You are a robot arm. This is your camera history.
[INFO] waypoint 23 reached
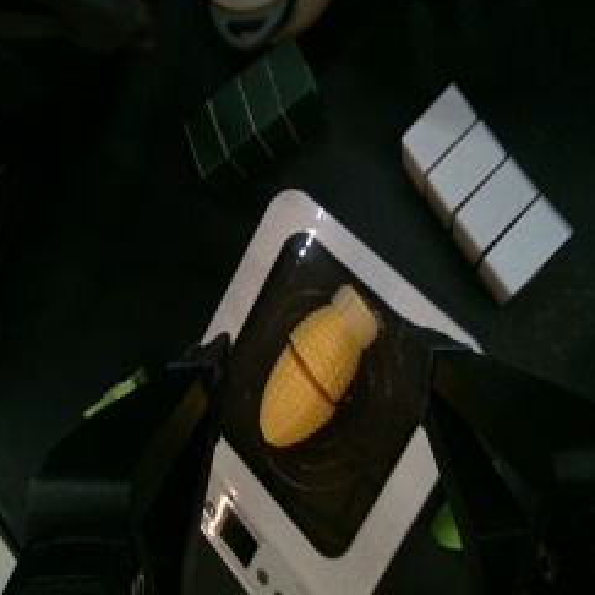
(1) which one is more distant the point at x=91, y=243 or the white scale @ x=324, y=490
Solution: point at x=91, y=243
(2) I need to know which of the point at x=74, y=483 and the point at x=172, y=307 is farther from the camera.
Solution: point at x=172, y=307
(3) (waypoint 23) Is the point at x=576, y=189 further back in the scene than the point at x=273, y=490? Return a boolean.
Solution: False
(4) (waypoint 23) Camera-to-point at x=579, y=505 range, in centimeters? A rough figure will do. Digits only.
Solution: 7
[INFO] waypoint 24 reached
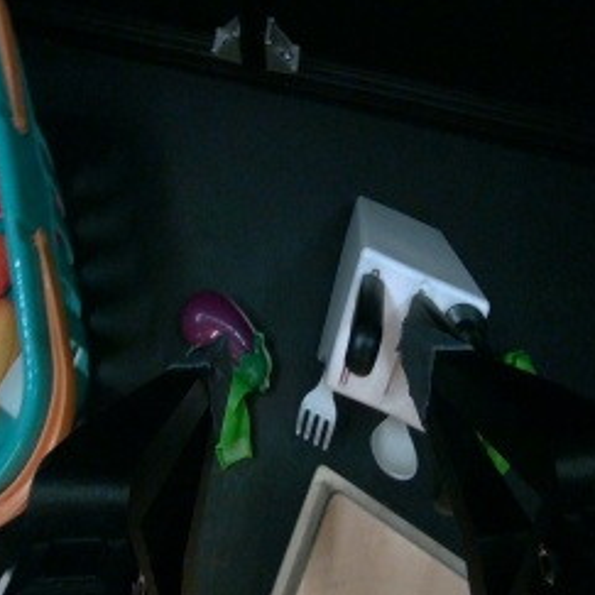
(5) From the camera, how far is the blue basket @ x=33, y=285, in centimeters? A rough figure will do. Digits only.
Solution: 20
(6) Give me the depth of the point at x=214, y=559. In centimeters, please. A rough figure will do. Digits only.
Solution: 31
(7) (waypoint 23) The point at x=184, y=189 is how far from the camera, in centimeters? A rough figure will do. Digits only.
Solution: 32
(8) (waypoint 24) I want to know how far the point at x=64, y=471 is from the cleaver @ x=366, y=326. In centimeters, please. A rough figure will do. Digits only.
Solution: 12
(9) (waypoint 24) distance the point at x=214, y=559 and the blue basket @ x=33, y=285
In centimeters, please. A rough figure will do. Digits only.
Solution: 21
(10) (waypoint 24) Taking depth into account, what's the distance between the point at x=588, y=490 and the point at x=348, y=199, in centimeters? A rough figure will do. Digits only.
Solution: 30
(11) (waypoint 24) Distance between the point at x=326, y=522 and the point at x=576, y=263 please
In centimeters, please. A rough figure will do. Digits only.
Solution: 29
